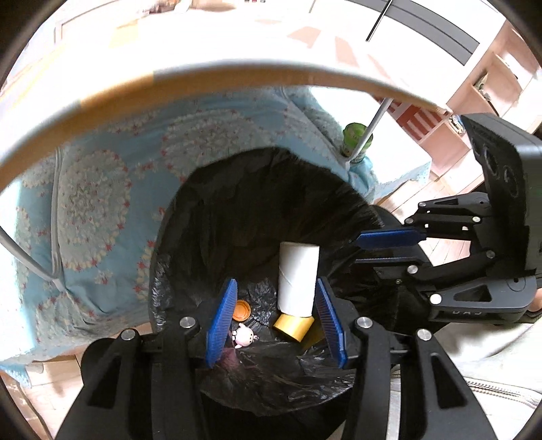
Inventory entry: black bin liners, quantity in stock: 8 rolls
Estimate depth: the black trash bag near (210, 217). In inches, please.
Answer: 6.4
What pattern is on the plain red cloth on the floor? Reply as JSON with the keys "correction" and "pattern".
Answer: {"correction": "The cloth is not plain red; it is light blue with a pattern.", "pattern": "floral"}
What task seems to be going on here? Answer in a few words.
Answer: Putting items into a lined bin
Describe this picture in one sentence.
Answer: A black gripper is held over a container with a black plastic liner and a few small items inside, with a blue patterned cloth behind it.
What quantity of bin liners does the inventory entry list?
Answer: The entry lists 8 rolls of black bin liners.
